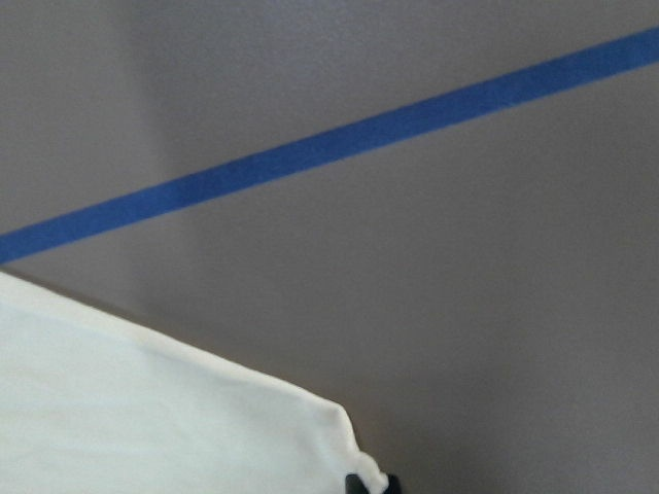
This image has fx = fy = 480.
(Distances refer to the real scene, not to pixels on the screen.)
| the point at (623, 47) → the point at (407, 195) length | 7.7 centimeters |
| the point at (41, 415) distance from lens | 17.4 centimeters |
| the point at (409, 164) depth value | 15.3 centimeters |
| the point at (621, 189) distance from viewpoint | 14.7 centimeters |
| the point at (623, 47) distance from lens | 14.3 centimeters |
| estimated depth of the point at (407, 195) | 15.4 centimeters |
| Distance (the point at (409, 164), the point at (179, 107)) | 7.8 centimeters |
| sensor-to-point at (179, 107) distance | 15.8 centimeters |
